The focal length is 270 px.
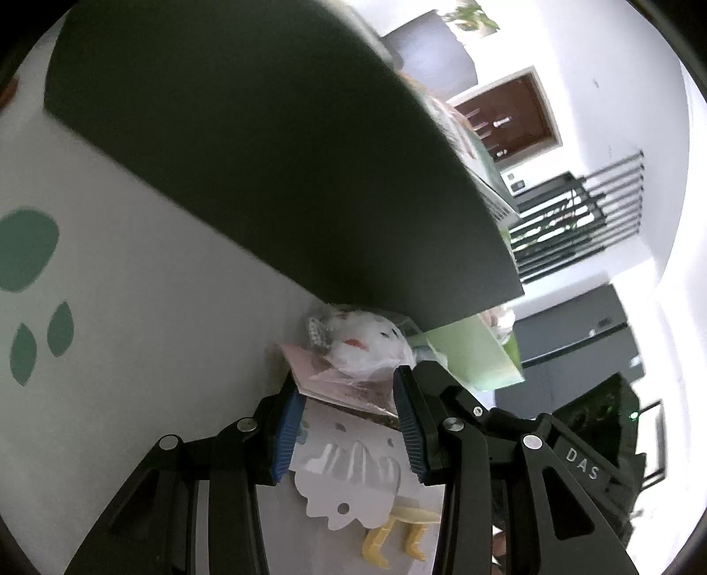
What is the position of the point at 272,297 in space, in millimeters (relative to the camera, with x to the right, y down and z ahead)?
(-51, -1, 164)

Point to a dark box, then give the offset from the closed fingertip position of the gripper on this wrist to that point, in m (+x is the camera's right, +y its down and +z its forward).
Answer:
(264, 168), offset (-0.039, -0.093, -0.024)

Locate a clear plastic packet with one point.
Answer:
(353, 354)

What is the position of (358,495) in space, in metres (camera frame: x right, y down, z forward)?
(0.003, 0.122, 0.135)

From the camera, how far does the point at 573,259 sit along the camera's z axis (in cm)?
188.2

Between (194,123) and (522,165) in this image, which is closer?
(194,123)

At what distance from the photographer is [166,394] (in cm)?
9.6

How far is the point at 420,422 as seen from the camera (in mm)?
81

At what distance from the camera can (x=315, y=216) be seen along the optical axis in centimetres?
13.2

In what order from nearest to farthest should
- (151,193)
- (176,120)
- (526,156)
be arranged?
(176,120) → (151,193) → (526,156)

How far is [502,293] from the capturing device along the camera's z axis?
17.7cm

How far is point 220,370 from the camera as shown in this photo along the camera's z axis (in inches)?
4.79

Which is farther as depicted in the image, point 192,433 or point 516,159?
point 516,159

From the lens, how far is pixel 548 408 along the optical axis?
62.57 inches

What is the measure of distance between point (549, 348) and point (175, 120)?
2.490 metres

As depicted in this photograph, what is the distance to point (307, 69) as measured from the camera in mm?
68

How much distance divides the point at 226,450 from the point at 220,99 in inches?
4.85

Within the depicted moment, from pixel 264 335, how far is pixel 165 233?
8.3 cm

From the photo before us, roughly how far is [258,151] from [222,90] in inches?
1.32
